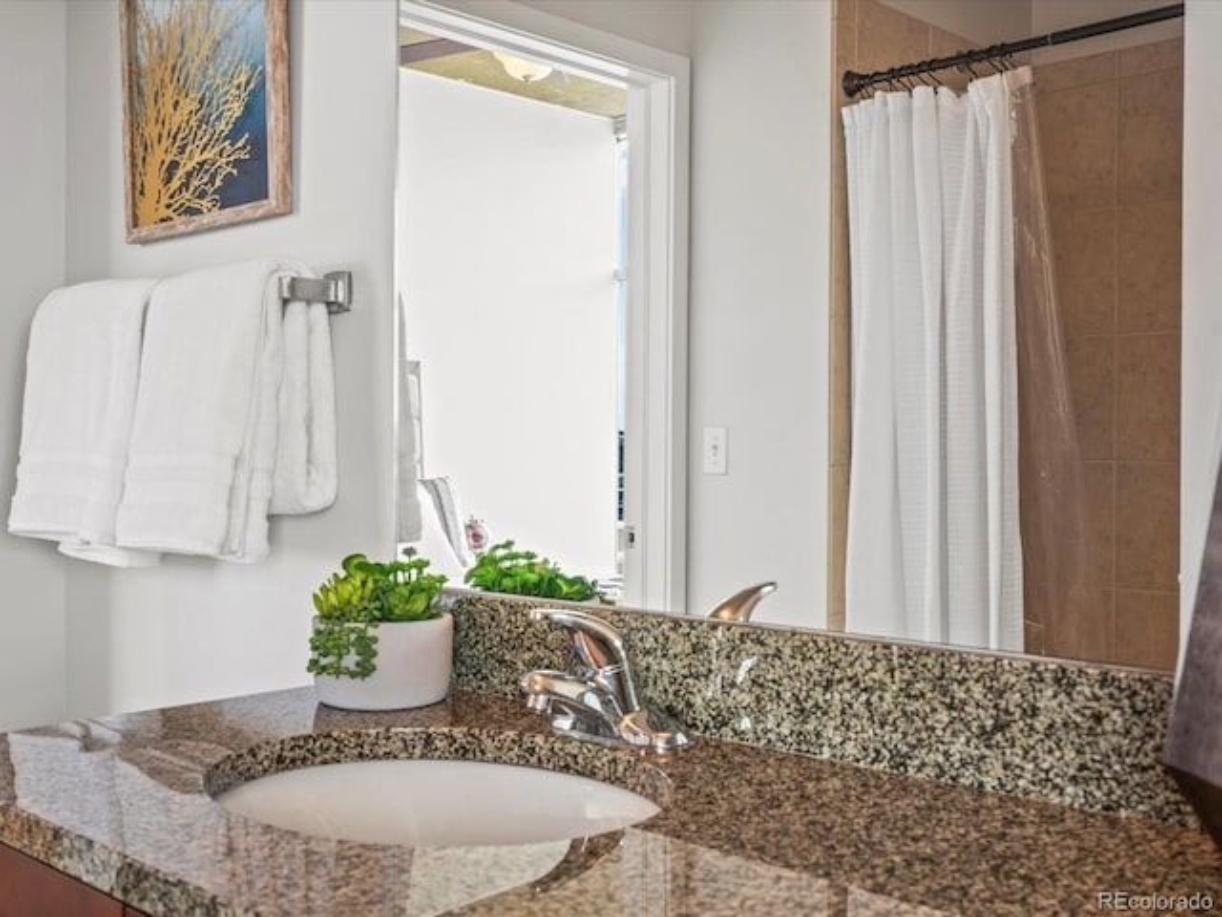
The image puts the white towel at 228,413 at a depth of 2.3 metres.
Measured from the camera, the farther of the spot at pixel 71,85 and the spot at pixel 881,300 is the spot at pixel 71,85.
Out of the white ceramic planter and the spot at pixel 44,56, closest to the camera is the white ceramic planter.
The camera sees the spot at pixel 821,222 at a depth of 1.8 metres.
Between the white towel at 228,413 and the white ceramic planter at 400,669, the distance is 0.5 metres.
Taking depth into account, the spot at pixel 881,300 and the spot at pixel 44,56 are 1.5 metres apart.
